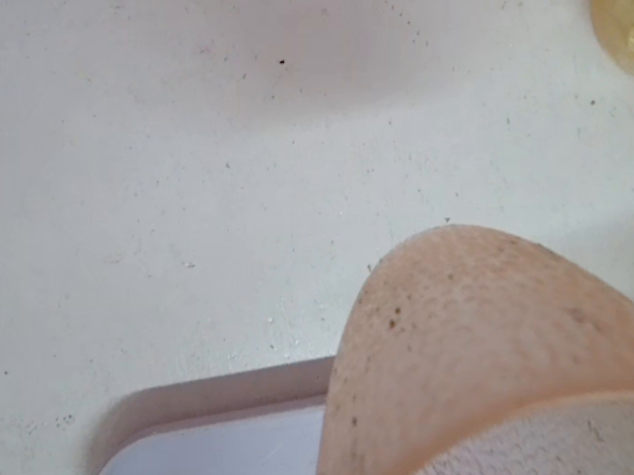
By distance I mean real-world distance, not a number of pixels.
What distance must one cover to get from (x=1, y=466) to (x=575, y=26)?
0.280 metres

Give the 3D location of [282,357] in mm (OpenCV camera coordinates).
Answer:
(-13, 44, 253)

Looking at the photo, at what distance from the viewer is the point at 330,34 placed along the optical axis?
0.222 metres

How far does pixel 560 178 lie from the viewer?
240 millimetres

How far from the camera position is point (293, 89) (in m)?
0.226

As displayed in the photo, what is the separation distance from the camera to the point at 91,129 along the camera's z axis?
226 mm

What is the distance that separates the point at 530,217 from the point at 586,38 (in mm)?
67

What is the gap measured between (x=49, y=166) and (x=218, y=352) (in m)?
0.094

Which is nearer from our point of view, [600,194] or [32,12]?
[32,12]

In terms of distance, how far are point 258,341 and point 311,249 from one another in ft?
0.136

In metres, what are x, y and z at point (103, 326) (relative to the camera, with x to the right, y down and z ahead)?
(-0.084, 0.032, 0.245)

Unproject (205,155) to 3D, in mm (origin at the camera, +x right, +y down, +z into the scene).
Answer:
(-42, -30, 230)

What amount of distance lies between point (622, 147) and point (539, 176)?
0.113ft

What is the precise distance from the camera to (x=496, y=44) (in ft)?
0.741

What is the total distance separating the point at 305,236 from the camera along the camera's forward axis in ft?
0.789

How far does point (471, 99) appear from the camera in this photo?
23.1 cm

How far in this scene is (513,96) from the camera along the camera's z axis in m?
0.231

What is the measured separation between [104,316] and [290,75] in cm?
11.4

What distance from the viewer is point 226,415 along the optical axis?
25.3 centimetres
